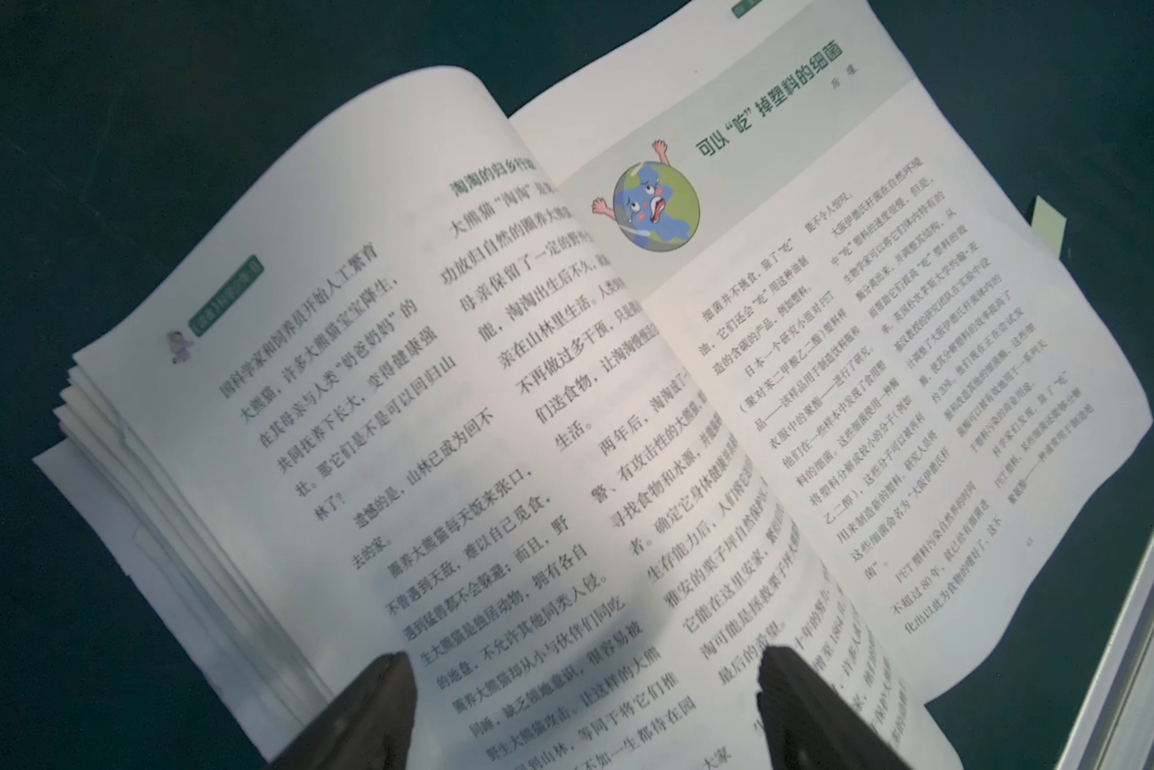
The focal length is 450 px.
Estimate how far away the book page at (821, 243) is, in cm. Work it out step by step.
Real size ≈ 25.8 cm
Endpoints: (665, 22), (1045, 559)
Apparent size = √((1045 - 665)² + (559 - 22)²) = 658 px
Depth = focal length · real size / apparent size = 450 · 25.8 / 658 = 17.6 cm
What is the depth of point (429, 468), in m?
0.123
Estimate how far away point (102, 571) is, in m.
0.138
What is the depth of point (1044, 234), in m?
0.200
